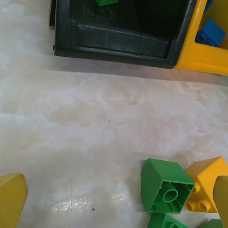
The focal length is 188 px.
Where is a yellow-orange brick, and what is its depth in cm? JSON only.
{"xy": [207, 183], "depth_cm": 15.1}
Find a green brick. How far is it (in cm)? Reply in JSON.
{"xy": [165, 186], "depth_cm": 14.7}
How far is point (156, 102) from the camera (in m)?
0.205
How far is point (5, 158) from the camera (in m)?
0.129
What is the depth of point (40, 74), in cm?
16.4
